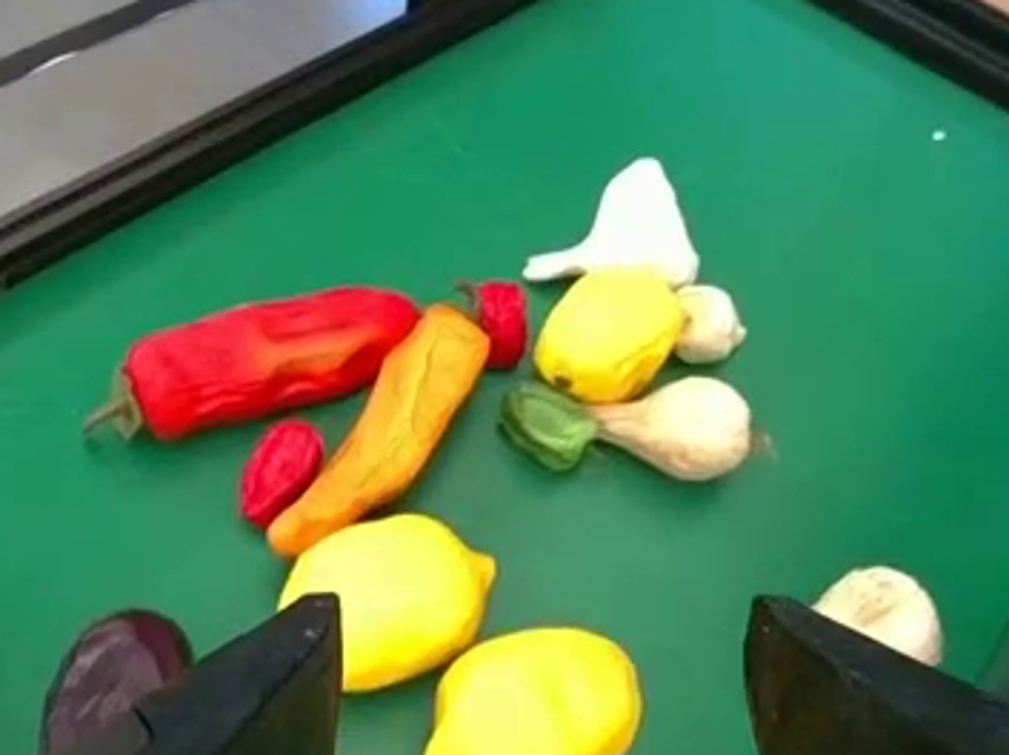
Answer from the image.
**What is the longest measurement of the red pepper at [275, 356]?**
About 11.8 centimetres.

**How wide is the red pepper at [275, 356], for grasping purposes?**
About 3.9 centimetres.

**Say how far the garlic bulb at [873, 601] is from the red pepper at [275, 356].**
About 22.8 centimetres.

